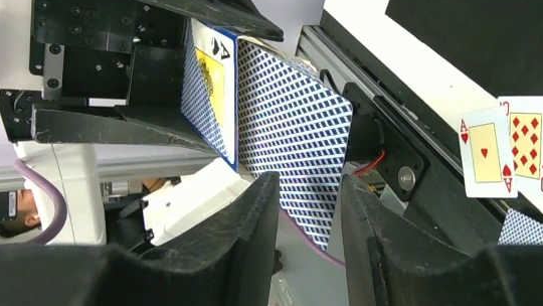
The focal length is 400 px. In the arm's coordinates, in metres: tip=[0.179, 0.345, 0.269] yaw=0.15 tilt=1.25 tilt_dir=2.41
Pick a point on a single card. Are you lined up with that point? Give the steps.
Single card: at (295, 126)
Going straight down, the gripper lands: right of the picture
Error right in the picture ≈ -0.020 m
Error up in the picture ≈ 0.019 m
Picture right, in the arm's axes = (cos(yaw), sin(yaw)) = (cos(0.15), sin(0.15)) = (0.989, 0.149)
Picture up, in the arm's axes = (-sin(yaw), cos(yaw)) = (-0.149, 0.989)
Move = error right · picture right + error up · picture up = -0.020 · (0.989, 0.149) + 0.019 · (-0.149, 0.989) = (-0.023, 0.016) m
Target = tip + move = (0.179, 0.345) + (-0.023, 0.016) = (0.156, 0.361) m
Distance to move = √((-0.023)² + 0.016²) = 0.028 m
Lined up (within 0.02 m)? 0.028 ≥ 0.02, so no
